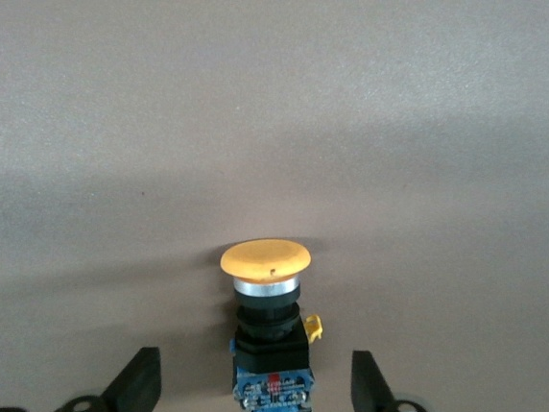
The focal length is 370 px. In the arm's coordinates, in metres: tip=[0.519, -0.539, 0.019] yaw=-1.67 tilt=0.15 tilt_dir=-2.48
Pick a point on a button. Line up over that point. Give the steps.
Button: pixel (267, 317)
Spot straight below the gripper: (256, 375)
Offset right in the picture ≈ 0.005 m
Offset up in the picture ≈ 0.028 m
Picture right, in the arm's axes = (cos(yaw), sin(yaw)) = (cos(-1.67), sin(-1.67)) = (-0.099, -0.995)
Picture up, in the arm's axes = (-sin(yaw), cos(yaw)) = (0.995, -0.099)
Move = offset right × picture right + offset up × picture up = 0.005 × (-0.099, -0.995) + 0.028 × (0.995, -0.099) = (0.027, -0.008) m
New position = tip + move = (0.519, -0.539) + (0.027, -0.008) = (0.546, -0.547) m
Distance to move = √(0.027² + (-0.008)²) = 0.028 m
Already lined up (within 0.02 m)? 0.028 ≥ 0.02, so no
